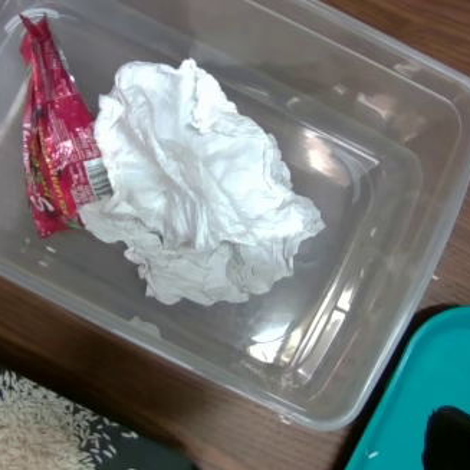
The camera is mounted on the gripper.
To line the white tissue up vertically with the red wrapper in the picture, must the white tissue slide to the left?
yes
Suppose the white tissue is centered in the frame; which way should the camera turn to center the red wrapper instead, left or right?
left
